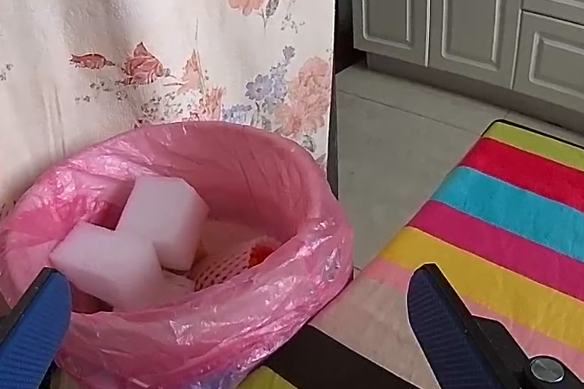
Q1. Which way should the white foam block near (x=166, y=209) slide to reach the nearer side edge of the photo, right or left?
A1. left

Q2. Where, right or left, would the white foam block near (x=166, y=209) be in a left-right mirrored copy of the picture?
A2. right

